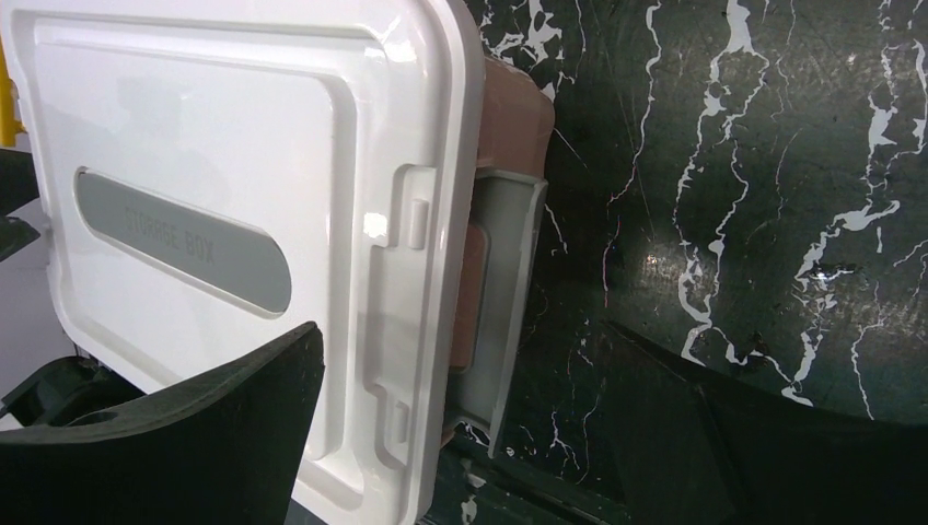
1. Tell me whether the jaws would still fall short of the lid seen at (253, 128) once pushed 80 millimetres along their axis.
no
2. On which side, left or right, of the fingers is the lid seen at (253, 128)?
left
